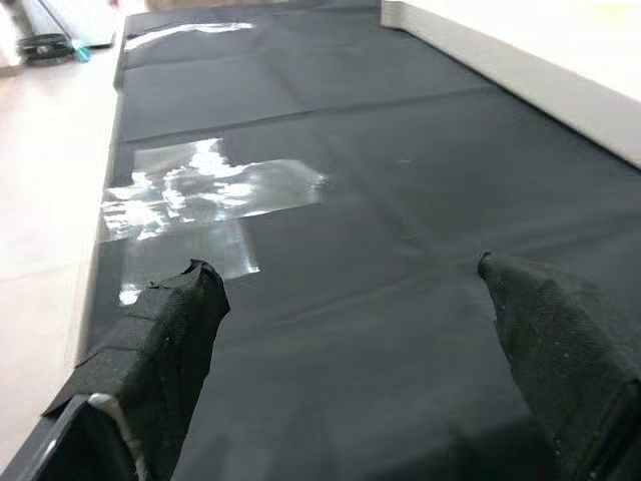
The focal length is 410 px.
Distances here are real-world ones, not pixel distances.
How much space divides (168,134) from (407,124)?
18.9 cm

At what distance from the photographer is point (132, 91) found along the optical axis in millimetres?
405

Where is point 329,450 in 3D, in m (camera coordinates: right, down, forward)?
(0.002, 0.066, 0.134)

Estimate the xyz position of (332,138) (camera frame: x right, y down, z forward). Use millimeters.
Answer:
(7, -79, 313)

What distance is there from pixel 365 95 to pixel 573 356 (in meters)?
0.347

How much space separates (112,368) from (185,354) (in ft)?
0.055

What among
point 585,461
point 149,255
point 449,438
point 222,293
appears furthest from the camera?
point 149,255

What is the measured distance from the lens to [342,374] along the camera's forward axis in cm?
15.7

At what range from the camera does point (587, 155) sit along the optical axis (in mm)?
280

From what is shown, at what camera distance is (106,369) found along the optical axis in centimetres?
6.2

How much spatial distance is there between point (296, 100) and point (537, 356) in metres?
0.338

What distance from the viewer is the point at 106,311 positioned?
0.184 m

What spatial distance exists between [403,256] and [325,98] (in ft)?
0.730

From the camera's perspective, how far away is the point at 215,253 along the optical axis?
0.702 ft

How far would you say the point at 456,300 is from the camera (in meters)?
0.185

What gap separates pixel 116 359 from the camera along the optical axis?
2.51 inches

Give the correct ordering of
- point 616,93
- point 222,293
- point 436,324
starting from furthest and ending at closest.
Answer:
point 616,93 → point 436,324 → point 222,293

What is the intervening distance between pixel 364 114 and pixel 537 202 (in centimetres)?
16.4

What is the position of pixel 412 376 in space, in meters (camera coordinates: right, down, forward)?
(0.033, 0.050, 0.156)

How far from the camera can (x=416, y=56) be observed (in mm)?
474

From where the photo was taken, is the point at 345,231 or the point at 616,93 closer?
the point at 345,231

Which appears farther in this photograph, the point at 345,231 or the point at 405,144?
the point at 405,144

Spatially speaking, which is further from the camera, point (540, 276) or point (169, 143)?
point (169, 143)
